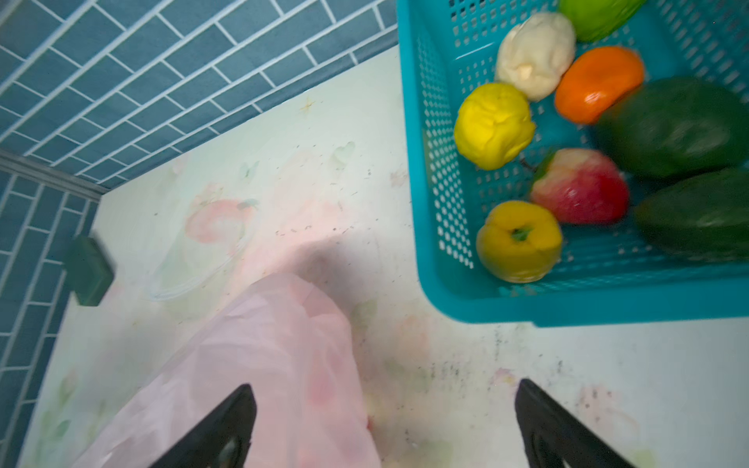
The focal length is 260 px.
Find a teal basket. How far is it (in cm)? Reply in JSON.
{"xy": [453, 200], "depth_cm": 24.6}
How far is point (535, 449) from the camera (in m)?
0.081
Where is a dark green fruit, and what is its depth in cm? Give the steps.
Location: (693, 218)
Edge pixels: (691, 178), (691, 259)
Size in pixels = 259 - 178 = 81 px
Real size ≈ 5.2 cm
Depth = focal length * real size / size in pixels = 260 * 5.2 / 81 = 16.7 cm
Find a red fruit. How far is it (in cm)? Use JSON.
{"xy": [581, 189], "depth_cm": 20.5}
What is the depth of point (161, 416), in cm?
16.2
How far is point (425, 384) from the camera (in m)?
0.254
